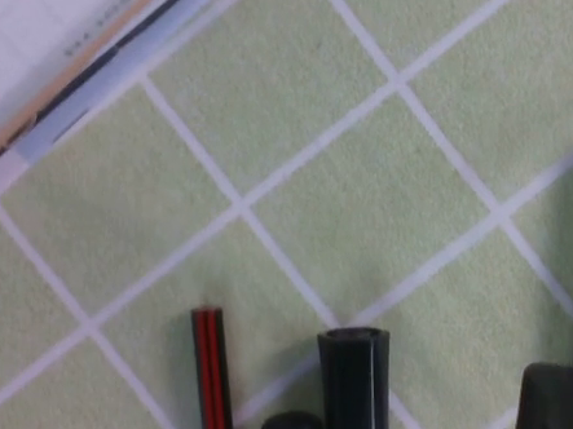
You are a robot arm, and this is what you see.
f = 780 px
sensor-to-spot at (281, 312) distance (m) = 0.190
direct distance the spot at (181, 195)–the spot at (49, 186) (m) = 0.032
Euclidean distance the spot at (161, 321) to the spot at (375, 221) (m) = 0.058
straight-line distance the spot at (92, 379) to the spot at (281, 312) (m) = 0.050
the spot at (161, 321) distance to camera (m) = 0.192
